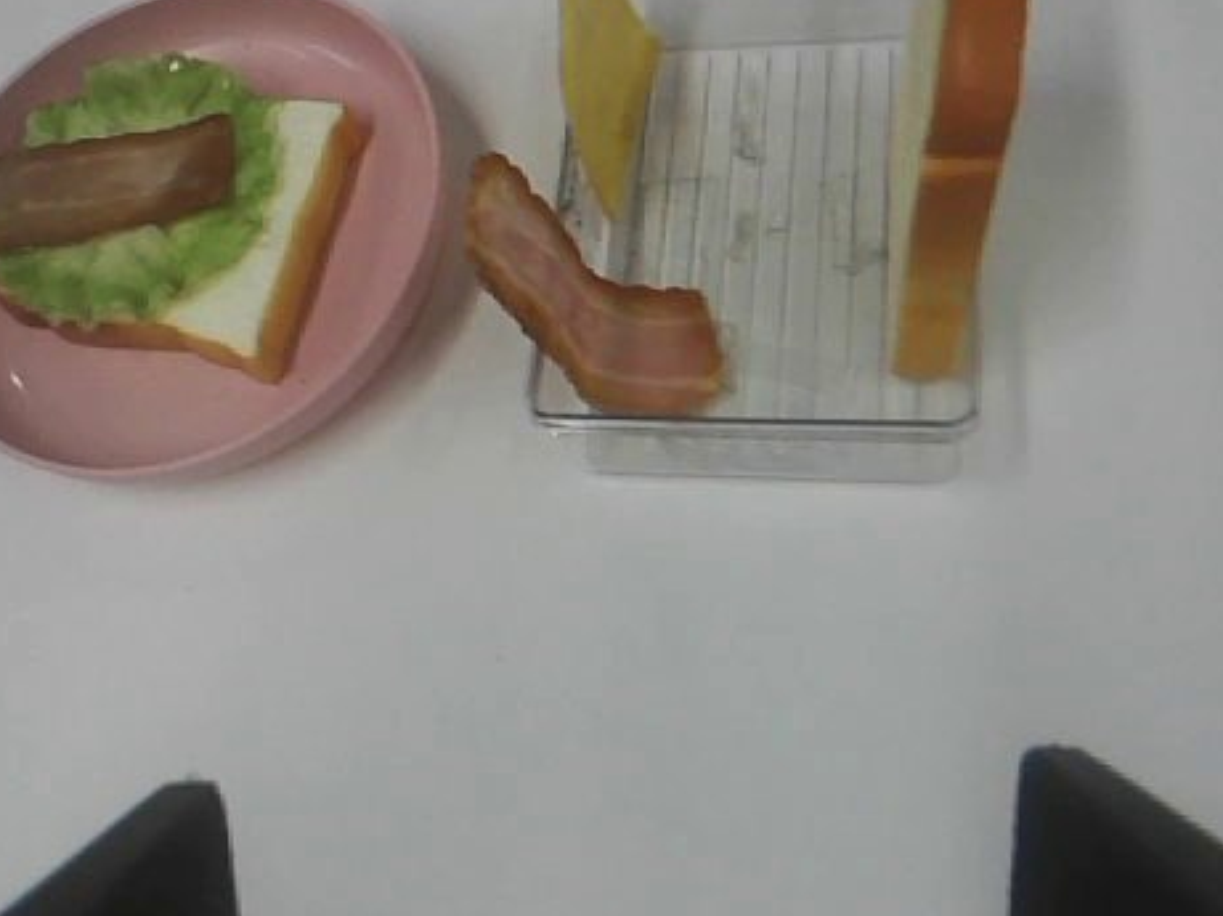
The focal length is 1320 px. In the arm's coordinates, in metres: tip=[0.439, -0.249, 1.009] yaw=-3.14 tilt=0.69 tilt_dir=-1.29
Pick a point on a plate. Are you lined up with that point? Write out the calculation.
Plate: pixel (86, 412)
Going straight down, the gripper lands at: (787, 900)
Gap right in the picture ≈ -0.247 m
Gap up in the picture ≈ 0.170 m
Picture right, in the arm's axes = (cos(yaw), sin(yaw)) = (cos(-3.14), sin(-3.14)) = (-1.000, -0.002)
Picture up, in the arm's axes = (-sin(yaw), cos(yaw)) = (0.002, -1.000)
Move = gap right · picture right + gap up · picture up = -0.247 · (-1.000, -0.002) + 0.170 · (0.002, -1.000) = (0.247, -0.170) m
New position = tip + move = (0.439, -0.249) + (0.247, -0.170) = (0.686, -0.419) m
Length of the move = √(0.247² + (-0.170)²) = 0.300 m
Lined up (within 0.02 m)? 0.300 ≥ 0.02, so no
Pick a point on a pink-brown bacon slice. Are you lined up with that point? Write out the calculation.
Pink-brown bacon slice: pixel (635, 346)
Going straight down, the gripper lands at: (787, 900)
Gap right in the picture ≈ -0.043 m
Gap up in the picture ≈ 0.172 m
Picture right, in the arm's axes = (cos(yaw), sin(yaw)) = (cos(-3.14), sin(-3.14)) = (-1.000, -0.002)
Picture up, in the arm's axes = (-sin(yaw), cos(yaw)) = (0.002, -1.000)
Move = gap right · picture right + gap up · picture up = -0.043 · (-1.000, -0.002) + 0.172 · (0.002, -1.000) = (0.043, -0.172) m
New position = tip + move = (0.439, -0.249) + (0.043, -0.172) = (0.482, -0.421) m
Length of the move = √(0.043² + (-0.172)²) = 0.177 m
Lined up (within 0.02 m)? 0.177 ≥ 0.02, so no
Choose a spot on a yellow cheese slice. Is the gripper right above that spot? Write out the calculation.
Yellow cheese slice: pixel (611, 54)
Going straight down, the gripper lands at: (787, 900)
Gap right in the picture ≈ -0.050 m
Gap up in the picture ≈ 0.281 m
Picture right, in the arm's axes = (cos(yaw), sin(yaw)) = (cos(-3.14), sin(-3.14)) = (-1.000, -0.002)
Picture up, in the arm's axes = (-sin(yaw), cos(yaw)) = (0.002, -1.000)
Move = gap right · picture right + gap up · picture up = -0.050 · (-1.000, -0.002) + 0.281 · (0.002, -1.000) = (0.051, -0.281) m
New position = tip + move = (0.439, -0.249) + (0.051, -0.281) = (0.490, -0.530) m
Length of the move = √(0.051² + (-0.281)²) = 0.286 m
Lined up (within 0.02 m)? 0.286 ≥ 0.02, so no
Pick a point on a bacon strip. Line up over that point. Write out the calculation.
Bacon strip: pixel (51, 195)
Going straight down, the gripper lands at: (787, 900)
Gap right in the picture ≈ -0.259 m
Gap up in the picture ≈ 0.248 m
Picture right, in the arm's axes = (cos(yaw), sin(yaw)) = (cos(-3.14), sin(-3.14)) = (-1.000, -0.002)
Picture up, in the arm's axes = (-sin(yaw), cos(yaw)) = (0.002, -1.000)
Move = gap right · picture right + gap up · picture up = -0.259 · (-1.000, -0.002) + 0.248 · (0.002, -1.000) = (0.259, -0.247) m
New position = tip + move = (0.439, -0.249) + (0.259, -0.247) = (0.698, -0.496) m
Length of the move = √(0.259² + (-0.247)²) = 0.358 m
Lined up before moving (within 0.02 m)? 0.358 ≥ 0.02, so no
